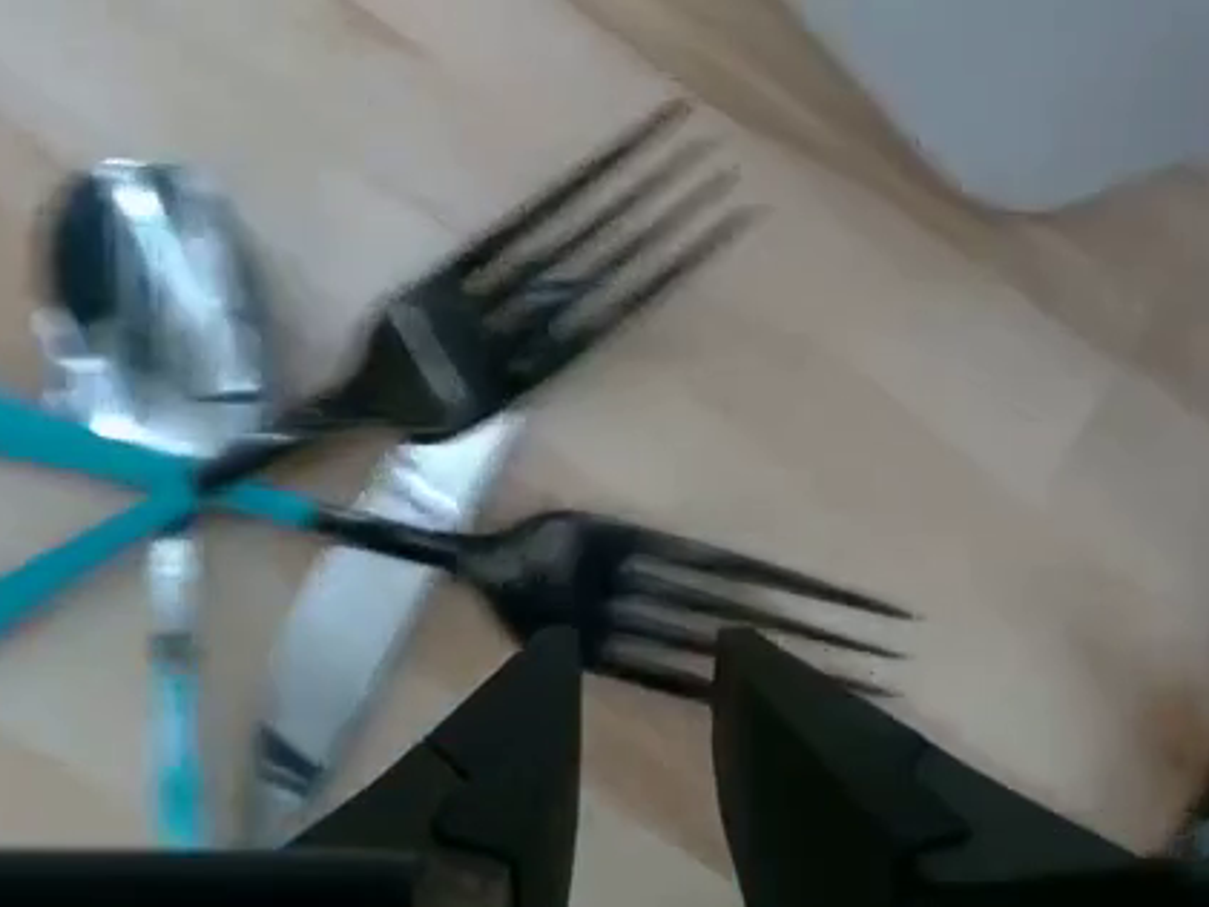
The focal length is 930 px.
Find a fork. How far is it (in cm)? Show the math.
Position in the image: (526, 299)
Opposite edges: (430, 276), (517, 400)
Apparent size = sqrt((517 - 430)**2 + (400 - 276)**2) = 151 px
Real size ~ 2.5 cm
Distance = focal length * real size / apparent size = 930 * 2.5 / 151 = 15.4 cm
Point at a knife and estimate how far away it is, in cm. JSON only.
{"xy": [366, 589], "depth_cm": 15.1}
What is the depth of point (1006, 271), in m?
0.168
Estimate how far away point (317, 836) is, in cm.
6.0
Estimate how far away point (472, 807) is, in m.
0.063
